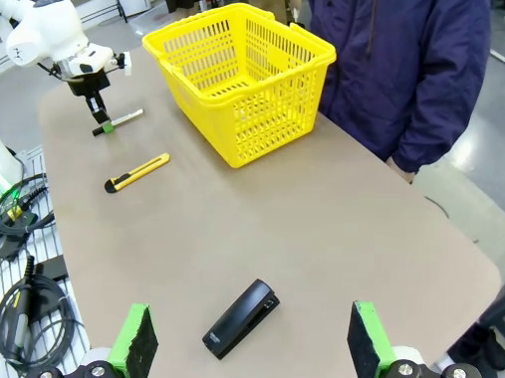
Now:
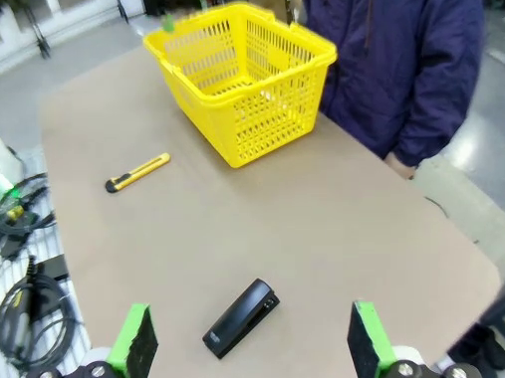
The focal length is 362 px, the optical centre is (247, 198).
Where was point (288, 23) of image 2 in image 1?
[287, 22]
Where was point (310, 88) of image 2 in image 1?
[309, 87]
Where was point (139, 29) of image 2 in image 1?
[138, 28]
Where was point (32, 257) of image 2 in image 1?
[30, 257]
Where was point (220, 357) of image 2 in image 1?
[220, 357]
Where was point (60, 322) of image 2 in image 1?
[59, 323]
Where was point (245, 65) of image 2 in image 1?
[245, 64]
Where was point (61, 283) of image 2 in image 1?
[60, 284]
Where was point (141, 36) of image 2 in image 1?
[140, 35]
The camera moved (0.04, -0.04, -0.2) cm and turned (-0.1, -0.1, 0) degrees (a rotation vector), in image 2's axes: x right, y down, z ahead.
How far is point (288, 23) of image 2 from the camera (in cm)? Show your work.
Same point in image 1: (287, 22)
Lens distortion: too large to triangulate
Depth by eye ≈ 226.6 cm
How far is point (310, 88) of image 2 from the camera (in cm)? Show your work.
Same point in image 1: (309, 87)
Lens distortion: too large to triangulate
Depth by eye ≈ 60.6 cm
